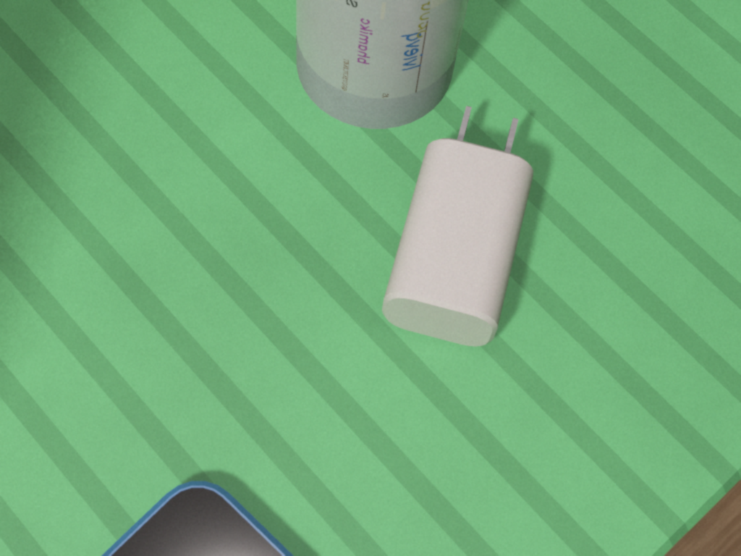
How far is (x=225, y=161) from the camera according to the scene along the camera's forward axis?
0.328m

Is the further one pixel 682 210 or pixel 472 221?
pixel 682 210

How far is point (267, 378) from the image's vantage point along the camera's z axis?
0.994 ft

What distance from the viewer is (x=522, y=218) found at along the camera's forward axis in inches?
12.11

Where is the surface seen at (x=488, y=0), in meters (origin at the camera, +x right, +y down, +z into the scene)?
(0.034, -0.080, 0.356)

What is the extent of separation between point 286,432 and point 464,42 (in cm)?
12.6

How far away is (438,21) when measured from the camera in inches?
11.73

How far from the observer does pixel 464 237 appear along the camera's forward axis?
299 millimetres

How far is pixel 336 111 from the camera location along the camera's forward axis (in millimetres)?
332

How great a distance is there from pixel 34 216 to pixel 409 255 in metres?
0.099

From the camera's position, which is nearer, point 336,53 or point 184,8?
point 336,53

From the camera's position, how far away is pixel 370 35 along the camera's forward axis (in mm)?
297

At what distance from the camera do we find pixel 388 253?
31.9 cm

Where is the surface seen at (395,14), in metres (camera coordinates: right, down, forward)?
(0.006, -0.062, 0.289)

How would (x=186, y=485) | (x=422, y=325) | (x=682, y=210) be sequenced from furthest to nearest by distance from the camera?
1. (x=682, y=210)
2. (x=422, y=325)
3. (x=186, y=485)

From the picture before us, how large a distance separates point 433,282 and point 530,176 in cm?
4.1

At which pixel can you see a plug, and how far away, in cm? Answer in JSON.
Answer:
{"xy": [459, 240], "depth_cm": 29.9}

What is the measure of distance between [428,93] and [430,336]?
0.067m
